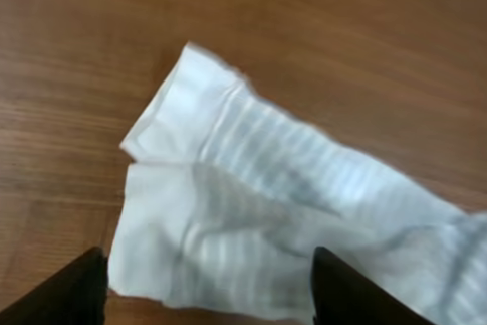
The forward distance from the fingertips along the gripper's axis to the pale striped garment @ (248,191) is 8.9 cm.
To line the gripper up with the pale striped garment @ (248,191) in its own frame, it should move 2.2 cm right and 3.5 cm down.
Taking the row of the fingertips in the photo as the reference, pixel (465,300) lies below it.
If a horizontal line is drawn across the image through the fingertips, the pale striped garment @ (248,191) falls above it.
